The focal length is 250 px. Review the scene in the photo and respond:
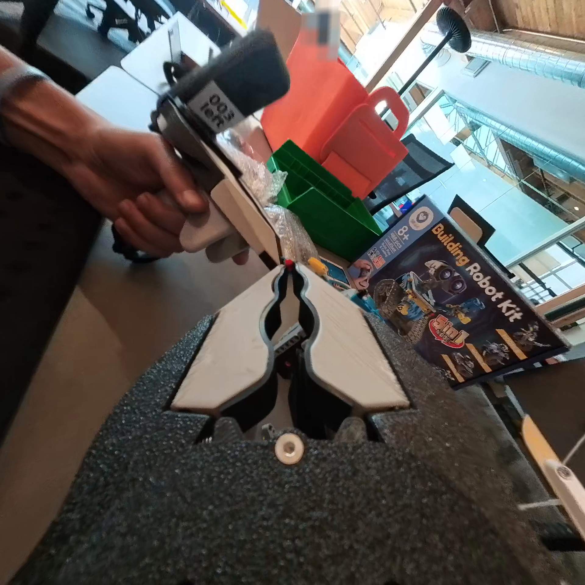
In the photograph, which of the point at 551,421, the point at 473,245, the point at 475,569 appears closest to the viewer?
the point at 475,569

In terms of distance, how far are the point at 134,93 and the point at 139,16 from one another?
2429 millimetres

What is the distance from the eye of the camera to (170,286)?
25.0 cm

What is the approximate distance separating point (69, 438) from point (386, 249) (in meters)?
0.54

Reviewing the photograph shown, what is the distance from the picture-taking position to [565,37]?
10.831 feet

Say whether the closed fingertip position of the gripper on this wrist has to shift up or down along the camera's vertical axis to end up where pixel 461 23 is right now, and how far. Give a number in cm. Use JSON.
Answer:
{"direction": "up", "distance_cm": 215.1}

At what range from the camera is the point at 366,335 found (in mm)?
85

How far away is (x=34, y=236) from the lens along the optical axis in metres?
0.17

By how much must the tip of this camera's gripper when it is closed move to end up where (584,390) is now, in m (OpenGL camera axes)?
(0.384, -0.143, -0.170)

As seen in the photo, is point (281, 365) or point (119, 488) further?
point (281, 365)

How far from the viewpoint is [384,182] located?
123.2cm

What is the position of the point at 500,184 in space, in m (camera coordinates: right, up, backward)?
(3.116, 1.619, -3.678)

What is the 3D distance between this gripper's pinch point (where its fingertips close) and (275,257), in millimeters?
13

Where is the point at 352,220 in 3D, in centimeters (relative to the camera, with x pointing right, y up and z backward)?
(12.9, 15.3, -52.4)

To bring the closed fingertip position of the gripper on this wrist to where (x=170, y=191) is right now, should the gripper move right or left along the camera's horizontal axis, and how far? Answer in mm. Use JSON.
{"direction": "left", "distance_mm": 82}

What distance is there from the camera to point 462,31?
2017 millimetres

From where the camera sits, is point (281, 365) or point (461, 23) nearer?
point (281, 365)

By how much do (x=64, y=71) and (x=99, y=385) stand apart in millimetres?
1076

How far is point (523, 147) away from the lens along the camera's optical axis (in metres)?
3.74

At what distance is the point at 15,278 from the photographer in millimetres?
154

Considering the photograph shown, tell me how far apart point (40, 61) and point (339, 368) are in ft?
3.93

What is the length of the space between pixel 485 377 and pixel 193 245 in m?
0.45

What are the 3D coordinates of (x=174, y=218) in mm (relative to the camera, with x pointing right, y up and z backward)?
(-93, 58, -192)

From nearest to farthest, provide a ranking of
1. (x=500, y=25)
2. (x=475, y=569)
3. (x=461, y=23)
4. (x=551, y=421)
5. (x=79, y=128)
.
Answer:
1. (x=475, y=569)
2. (x=79, y=128)
3. (x=551, y=421)
4. (x=461, y=23)
5. (x=500, y=25)

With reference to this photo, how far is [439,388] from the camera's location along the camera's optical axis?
6.8 cm

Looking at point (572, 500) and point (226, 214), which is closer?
point (226, 214)

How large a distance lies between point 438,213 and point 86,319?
528 mm
